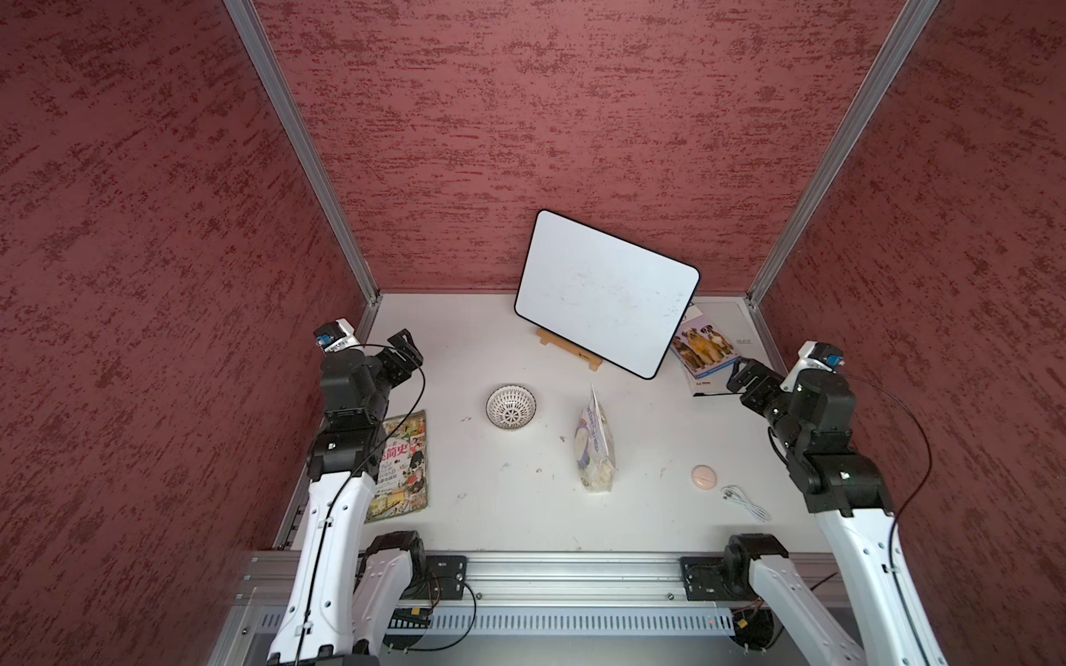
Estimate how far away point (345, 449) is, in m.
0.506
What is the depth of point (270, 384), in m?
0.824
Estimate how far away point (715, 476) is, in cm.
87.2
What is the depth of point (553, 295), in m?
1.039
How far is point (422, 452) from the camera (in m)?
0.901
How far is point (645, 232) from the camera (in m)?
1.101
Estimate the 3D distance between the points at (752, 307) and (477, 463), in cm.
94.8
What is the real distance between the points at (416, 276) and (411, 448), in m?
0.541
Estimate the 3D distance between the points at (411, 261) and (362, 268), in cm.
13.9
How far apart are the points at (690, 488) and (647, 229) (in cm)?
65.6
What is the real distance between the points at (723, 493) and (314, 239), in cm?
110.4
